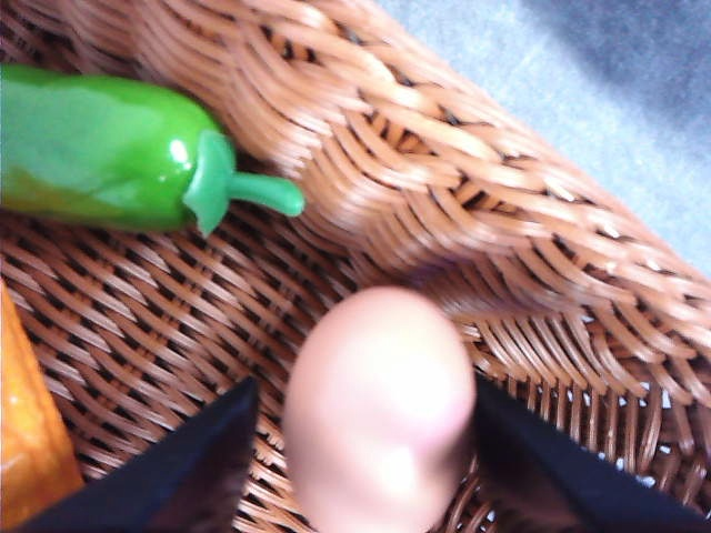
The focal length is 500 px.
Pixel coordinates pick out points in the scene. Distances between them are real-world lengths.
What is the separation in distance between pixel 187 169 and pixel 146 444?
0.081m

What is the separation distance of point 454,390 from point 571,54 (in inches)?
4.24

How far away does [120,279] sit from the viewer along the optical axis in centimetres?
13.2

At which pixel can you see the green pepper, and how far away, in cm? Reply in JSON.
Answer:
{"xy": [112, 156], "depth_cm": 9.7}

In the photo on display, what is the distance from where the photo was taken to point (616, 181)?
0.155m

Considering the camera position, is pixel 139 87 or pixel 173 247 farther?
pixel 173 247

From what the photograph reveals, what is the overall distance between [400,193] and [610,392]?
2.80 inches

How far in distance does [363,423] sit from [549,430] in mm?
35

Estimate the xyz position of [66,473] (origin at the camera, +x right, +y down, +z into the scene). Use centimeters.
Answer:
(-6.8, 4.7, 11.4)

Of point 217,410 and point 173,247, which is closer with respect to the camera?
point 217,410

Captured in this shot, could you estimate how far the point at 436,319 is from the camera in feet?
0.363

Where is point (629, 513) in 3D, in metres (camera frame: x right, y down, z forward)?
(0.035, 0.034, 0.069)

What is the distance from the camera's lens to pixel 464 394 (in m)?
0.106

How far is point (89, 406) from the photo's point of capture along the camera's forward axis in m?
0.134

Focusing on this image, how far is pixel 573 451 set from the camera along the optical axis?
87mm

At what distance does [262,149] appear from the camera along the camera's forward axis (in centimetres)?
10.8

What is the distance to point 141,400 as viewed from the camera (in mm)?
138

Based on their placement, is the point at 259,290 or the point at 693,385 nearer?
the point at 693,385
